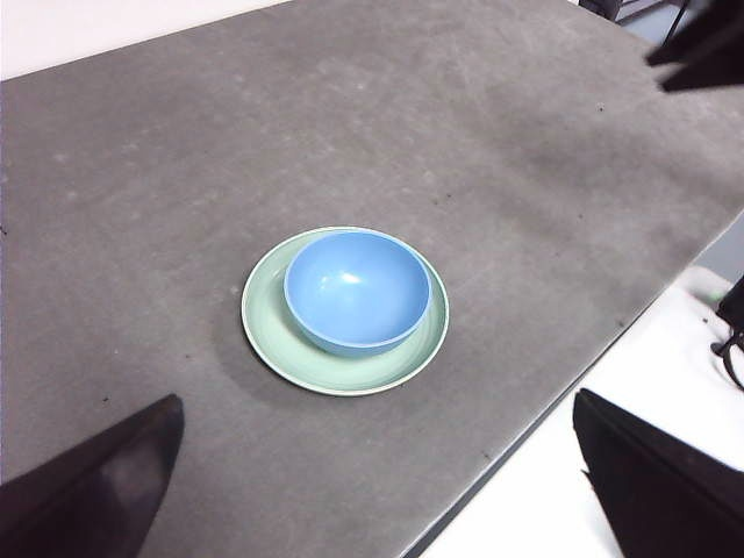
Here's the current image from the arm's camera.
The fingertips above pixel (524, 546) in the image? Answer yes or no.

yes

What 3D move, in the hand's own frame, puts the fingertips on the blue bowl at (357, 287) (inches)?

1.0 inches left, 5.0 inches down, 15.9 inches forward

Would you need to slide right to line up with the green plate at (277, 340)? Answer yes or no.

no

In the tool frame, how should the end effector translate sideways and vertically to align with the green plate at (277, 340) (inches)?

3.9 inches left, 6.2 inches down

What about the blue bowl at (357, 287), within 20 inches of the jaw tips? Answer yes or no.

yes

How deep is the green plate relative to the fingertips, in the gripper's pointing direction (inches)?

13.5 inches

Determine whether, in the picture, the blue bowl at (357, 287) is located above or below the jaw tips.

above

